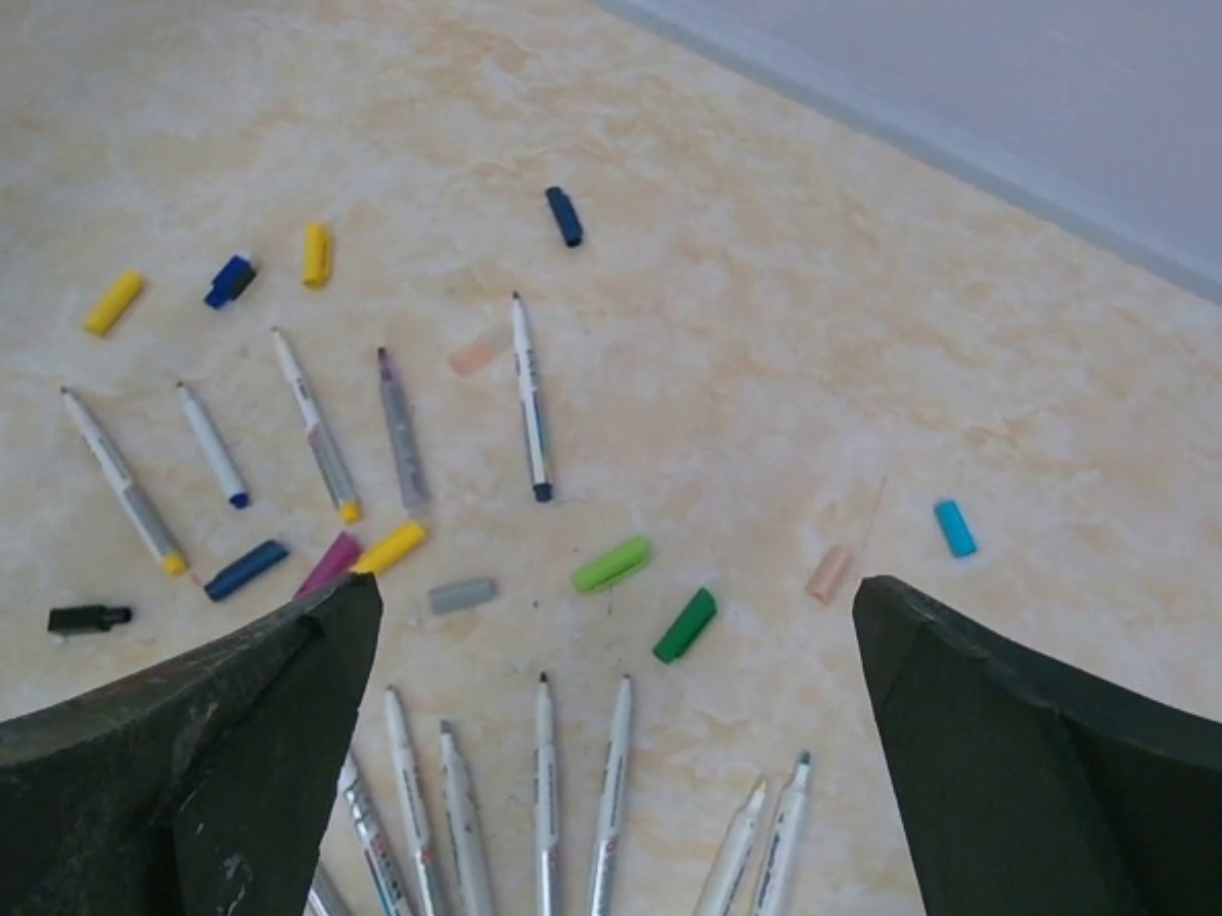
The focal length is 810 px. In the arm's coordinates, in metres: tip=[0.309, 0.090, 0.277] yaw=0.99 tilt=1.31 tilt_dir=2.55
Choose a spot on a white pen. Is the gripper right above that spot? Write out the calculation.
White pen: pixel (738, 841)
Where the gripper would land: (588, 752)
Gap right in the picture ≈ 0.070 m
Gap up in the picture ≈ -0.039 m
Picture right, in the arm's axes = (cos(yaw), sin(yaw)) = (cos(0.99), sin(0.99)) = (0.549, 0.836)
Picture up, in the arm's axes = (-sin(yaw), cos(yaw)) = (-0.836, 0.549)
Move = gap right · picture right + gap up · picture up = 0.070 · (0.549, 0.836) + (-0.039) · (-0.836, 0.549) = (0.071, 0.037) m
Goal = tip + move = (0.309, 0.090) + (0.071, 0.037) = (0.380, 0.127) m
Distance to move = √(0.071² + 0.037²) = 0.080 m
Lined up (within 0.02 m)? 0.080 ≥ 0.02, so no
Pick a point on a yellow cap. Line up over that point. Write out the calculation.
Yellow cap: pixel (409, 532)
Where the gripper would land: (588, 752)
Gap right in the picture ≈ -0.095 m
Gap up in the picture ≈ 0.105 m
Picture right, in the arm's axes = (cos(yaw), sin(yaw)) = (cos(0.99), sin(0.99)) = (0.549, 0.836)
Picture up, in the arm's axes = (-sin(yaw), cos(yaw)) = (-0.836, 0.549)
Move = gap right · picture right + gap up · picture up = -0.095 · (0.549, 0.836) + 0.105 · (-0.836, 0.549) = (-0.140, -0.022) m
Goal = tip + move = (0.309, 0.090) + (-0.140, -0.022) = (0.169, 0.068) m
Distance to move = √((-0.140)² + (-0.022)²) = 0.142 m
Lined up already (within 0.02 m)? 0.142 ≥ 0.02, so no
